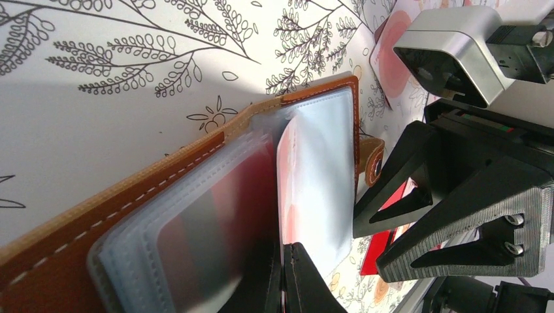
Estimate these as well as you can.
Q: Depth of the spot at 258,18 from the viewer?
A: 0.101 meters
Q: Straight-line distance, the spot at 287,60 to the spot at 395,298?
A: 0.305 meters
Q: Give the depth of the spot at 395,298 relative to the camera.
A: 0.310 meters
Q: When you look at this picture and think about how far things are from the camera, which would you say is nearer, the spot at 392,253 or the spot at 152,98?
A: the spot at 152,98
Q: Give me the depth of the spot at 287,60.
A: 0.115 meters
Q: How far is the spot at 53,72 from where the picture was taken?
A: 0.063 meters
